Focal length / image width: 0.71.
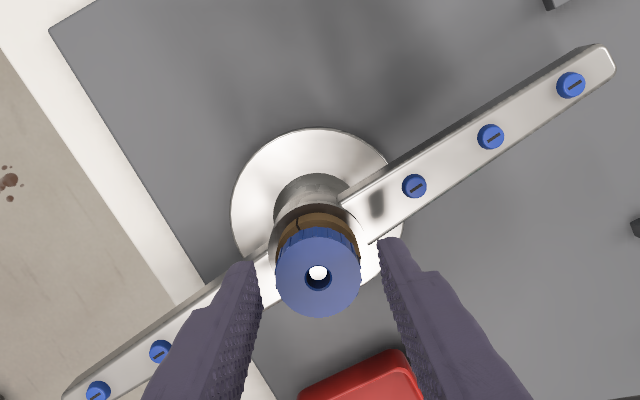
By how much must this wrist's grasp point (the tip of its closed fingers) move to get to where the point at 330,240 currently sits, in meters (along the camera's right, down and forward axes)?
(0.005, -0.016, -0.007)

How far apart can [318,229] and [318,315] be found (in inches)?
1.53

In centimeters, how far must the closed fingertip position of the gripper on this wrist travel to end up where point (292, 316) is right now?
14.3

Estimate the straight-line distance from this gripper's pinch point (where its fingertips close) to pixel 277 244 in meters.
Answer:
0.039

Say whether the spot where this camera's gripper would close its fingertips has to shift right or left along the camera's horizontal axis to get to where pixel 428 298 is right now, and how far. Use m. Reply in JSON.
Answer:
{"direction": "right", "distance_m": 0.033}

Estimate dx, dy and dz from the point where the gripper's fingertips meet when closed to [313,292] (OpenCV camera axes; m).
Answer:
(-0.003, 0.008, -0.002)

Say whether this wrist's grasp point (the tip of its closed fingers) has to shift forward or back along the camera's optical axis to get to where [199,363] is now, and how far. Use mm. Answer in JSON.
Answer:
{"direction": "back", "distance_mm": 83}

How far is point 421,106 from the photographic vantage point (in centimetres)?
30.5

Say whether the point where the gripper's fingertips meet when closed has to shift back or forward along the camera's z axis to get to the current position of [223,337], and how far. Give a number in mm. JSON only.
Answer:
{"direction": "back", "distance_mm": 68}

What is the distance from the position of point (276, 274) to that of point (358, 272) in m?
0.036

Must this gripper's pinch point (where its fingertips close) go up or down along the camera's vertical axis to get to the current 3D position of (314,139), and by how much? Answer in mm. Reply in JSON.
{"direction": "up", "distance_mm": 73}

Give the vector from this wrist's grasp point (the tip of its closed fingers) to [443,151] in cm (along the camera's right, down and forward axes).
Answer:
(6.3, -5.8, 2.6)

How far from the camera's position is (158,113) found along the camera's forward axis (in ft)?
1.000

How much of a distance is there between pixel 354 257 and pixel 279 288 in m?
0.036

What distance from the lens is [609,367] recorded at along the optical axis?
34.9 cm

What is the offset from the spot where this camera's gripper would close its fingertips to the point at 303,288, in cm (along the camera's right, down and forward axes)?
(-0.7, 0.6, -0.2)

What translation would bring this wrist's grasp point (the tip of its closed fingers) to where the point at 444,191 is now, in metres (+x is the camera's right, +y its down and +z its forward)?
(0.065, -0.038, 0.031)

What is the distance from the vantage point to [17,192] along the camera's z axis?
1240mm

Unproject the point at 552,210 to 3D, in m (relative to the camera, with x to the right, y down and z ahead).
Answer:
(0.164, 0.007, 0.322)

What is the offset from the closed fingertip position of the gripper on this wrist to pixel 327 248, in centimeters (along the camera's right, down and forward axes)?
(0.4, -1.2, -0.6)
